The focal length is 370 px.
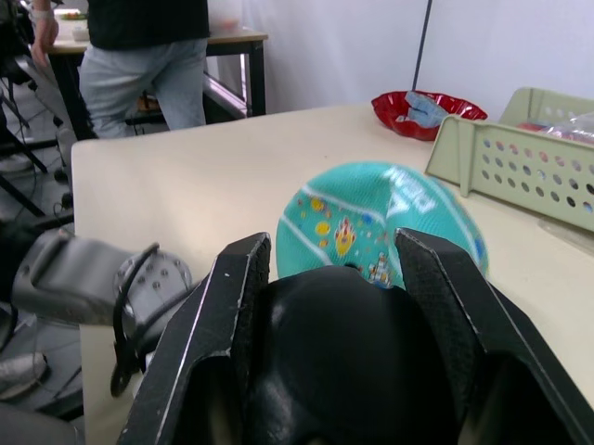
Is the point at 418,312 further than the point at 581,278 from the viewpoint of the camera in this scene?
No

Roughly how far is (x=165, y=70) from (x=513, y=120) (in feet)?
3.421

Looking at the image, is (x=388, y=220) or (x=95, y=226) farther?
(x=95, y=226)

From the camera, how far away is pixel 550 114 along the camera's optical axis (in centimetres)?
61.5

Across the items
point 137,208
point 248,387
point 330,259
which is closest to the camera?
point 248,387

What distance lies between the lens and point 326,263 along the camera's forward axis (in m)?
0.286

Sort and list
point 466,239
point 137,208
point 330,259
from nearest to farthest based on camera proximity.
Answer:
point 466,239 → point 330,259 → point 137,208

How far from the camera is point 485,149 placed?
496 mm

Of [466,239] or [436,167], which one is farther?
[436,167]

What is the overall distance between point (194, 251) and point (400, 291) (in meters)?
0.381

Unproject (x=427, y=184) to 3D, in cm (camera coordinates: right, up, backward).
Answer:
(9.1, 2.4, -25.3)

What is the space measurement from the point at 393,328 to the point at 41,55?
149.7 cm

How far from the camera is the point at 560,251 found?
43.6cm

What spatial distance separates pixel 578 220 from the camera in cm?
44.5

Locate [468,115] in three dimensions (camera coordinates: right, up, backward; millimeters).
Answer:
(357, 217, -752)

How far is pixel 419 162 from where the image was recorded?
2.068 ft

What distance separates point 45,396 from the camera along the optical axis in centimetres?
95.8

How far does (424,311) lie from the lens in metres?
0.077

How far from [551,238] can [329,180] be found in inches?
13.36

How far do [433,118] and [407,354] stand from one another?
2.305 feet

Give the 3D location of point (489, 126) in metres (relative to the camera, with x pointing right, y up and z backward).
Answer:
(0.258, 0.124, -0.482)

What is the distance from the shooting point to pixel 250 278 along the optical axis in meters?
0.074
